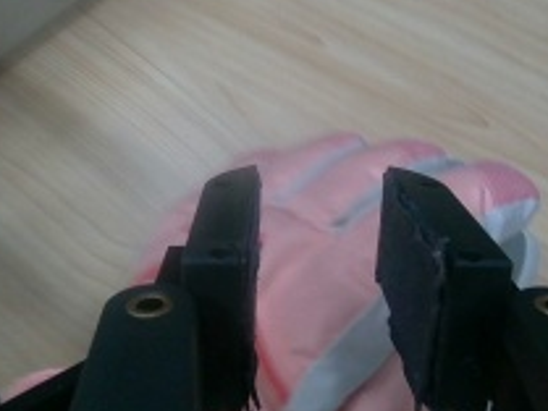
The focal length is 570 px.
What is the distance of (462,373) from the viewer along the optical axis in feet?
0.258

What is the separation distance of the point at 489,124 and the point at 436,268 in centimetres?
22.7

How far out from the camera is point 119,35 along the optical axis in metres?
0.319

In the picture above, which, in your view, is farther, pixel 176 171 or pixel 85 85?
pixel 85 85

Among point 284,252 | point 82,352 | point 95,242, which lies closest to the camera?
point 284,252

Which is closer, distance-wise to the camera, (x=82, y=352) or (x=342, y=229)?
(x=342, y=229)

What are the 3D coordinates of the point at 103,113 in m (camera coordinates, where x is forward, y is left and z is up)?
(0.290, 0.088, 0.047)

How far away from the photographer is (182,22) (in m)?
0.324

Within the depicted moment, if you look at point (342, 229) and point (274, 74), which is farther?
point (274, 74)

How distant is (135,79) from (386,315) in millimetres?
213

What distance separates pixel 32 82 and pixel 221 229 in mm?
262

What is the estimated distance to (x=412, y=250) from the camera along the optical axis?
87mm

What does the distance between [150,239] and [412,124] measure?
138 mm

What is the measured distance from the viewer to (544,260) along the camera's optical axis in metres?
0.243

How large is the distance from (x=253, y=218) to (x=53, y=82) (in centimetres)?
25.4

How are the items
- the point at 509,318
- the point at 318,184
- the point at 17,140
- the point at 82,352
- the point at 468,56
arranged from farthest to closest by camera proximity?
the point at 468,56, the point at 17,140, the point at 82,352, the point at 318,184, the point at 509,318

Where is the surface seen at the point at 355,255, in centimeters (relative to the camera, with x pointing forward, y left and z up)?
(15.3, -2.2, -1.3)

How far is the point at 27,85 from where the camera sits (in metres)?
0.302

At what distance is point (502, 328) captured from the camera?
7.5 cm

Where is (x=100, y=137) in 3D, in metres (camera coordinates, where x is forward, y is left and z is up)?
(0.282, 0.086, 0.034)

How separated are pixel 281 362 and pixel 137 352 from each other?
0.082m

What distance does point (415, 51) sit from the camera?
0.308 m

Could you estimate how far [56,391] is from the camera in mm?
65
